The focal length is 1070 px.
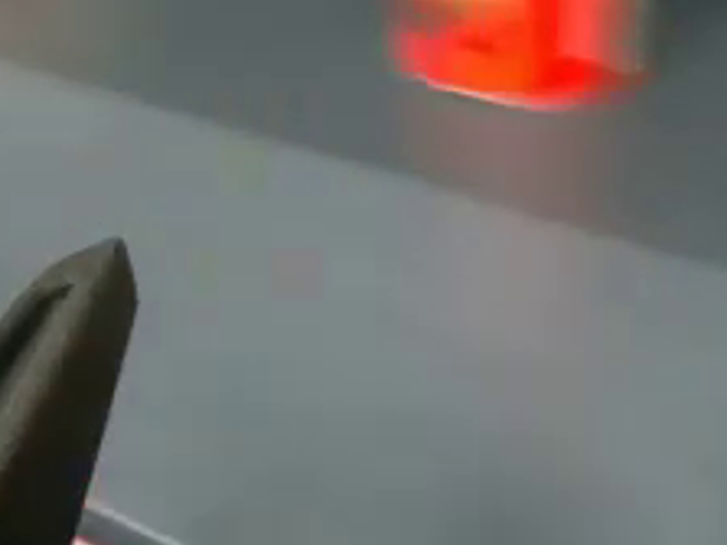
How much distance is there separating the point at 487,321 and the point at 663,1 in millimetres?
169

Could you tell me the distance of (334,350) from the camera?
0.774 feet

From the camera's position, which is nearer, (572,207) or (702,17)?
(572,207)

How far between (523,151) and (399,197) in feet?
0.13

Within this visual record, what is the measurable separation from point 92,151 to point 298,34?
0.08m

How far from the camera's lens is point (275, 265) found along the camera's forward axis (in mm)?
261

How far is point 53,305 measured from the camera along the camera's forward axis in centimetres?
11.1

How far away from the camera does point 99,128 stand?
1.033ft

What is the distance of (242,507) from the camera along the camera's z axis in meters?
0.20

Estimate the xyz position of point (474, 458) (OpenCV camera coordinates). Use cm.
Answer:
(2.2, 3.7, 20.9)

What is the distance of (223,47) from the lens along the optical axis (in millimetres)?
348

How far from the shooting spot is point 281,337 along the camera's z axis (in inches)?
9.50

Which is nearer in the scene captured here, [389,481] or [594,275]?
[389,481]

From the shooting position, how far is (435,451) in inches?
8.28

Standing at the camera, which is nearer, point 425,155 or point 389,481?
point 389,481

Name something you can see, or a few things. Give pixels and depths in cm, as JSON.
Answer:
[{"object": "bare shelf board", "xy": [513, 380], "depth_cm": 22.4}]

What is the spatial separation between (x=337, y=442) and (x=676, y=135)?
14.0 centimetres

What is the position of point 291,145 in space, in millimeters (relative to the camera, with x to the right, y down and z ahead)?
(-19, -35, 302)
